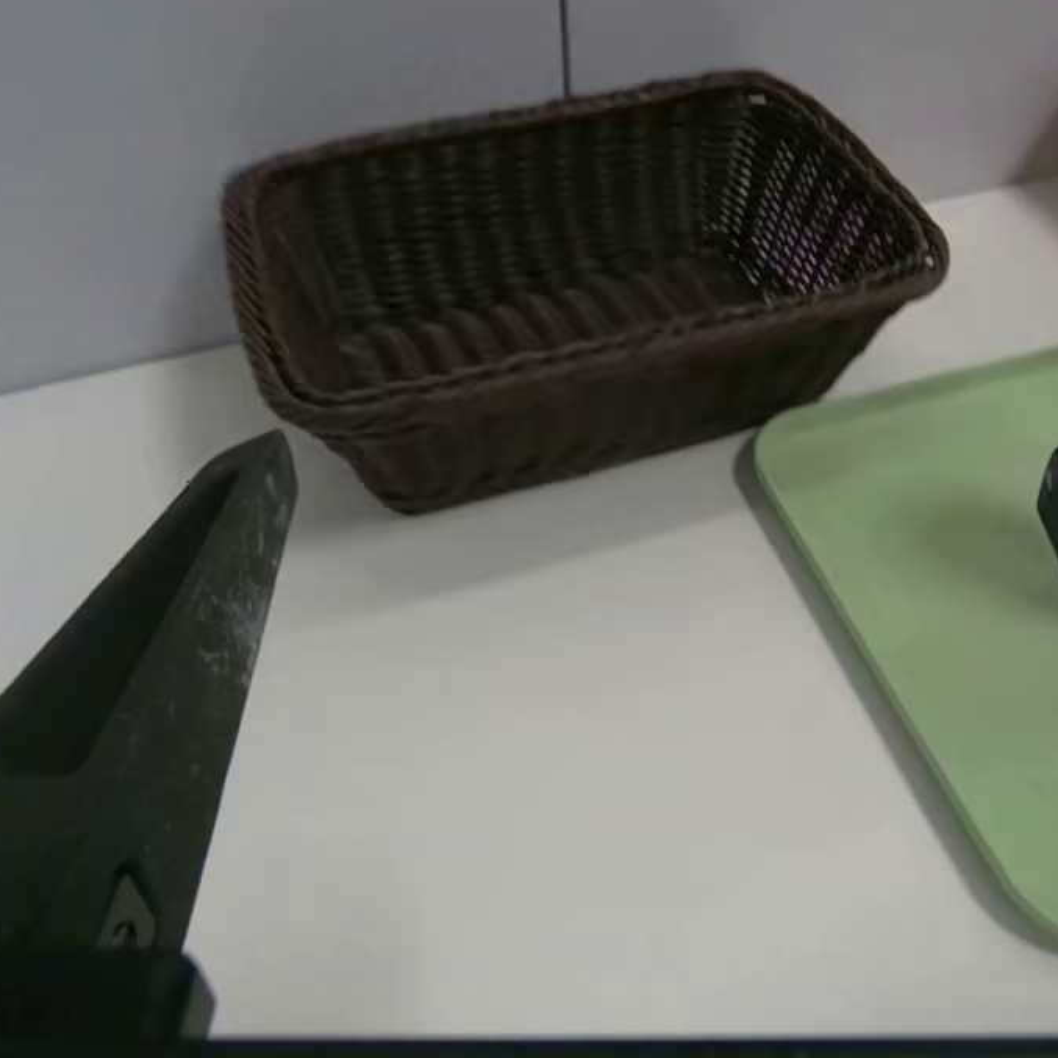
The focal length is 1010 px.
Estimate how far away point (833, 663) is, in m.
0.406
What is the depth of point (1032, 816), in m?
0.356
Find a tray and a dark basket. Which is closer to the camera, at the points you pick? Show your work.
Tray: pixel (897, 469), depth ≈ 47.7 cm
Dark basket: pixel (564, 282), depth ≈ 56.6 cm
Depths: 47.7 < 56.6
Closer: tray
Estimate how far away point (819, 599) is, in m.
0.430
